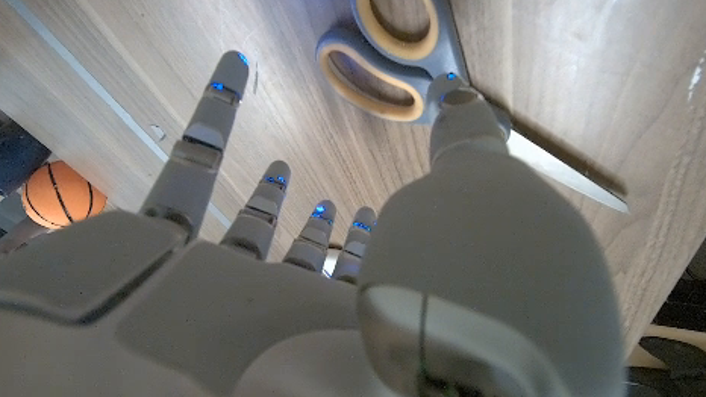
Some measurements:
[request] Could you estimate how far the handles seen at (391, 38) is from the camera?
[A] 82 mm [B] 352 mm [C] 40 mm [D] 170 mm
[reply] [D]
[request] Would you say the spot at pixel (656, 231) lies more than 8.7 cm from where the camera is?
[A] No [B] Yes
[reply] [B]
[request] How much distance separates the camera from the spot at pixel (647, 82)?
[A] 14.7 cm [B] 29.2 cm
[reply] [A]
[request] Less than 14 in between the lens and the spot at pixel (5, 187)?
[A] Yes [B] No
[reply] [B]
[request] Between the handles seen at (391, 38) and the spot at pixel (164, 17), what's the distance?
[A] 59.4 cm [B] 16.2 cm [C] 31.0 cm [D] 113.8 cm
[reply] [B]
